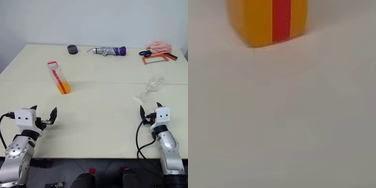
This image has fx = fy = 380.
Input: Find the distance between pixel <210, 66> and the camera.
Output: roughly 0.229 meters
Input: I'd like the distance from the camera to pixel <349, 23>.
Output: roughly 0.257 meters
Input: Let me know the depth of pixel <353, 48>.
Output: roughly 0.236 meters
Input: How far from the camera would you say pixel <283, 23> is?
Output: roughly 0.231 meters
Input: If I drew a straight line from pixel <209, 39> to pixel <353, 48>, how long would it be?
Output: roughly 0.091 meters
Input: what depth is pixel <209, 39> at
Output: roughly 0.250 meters
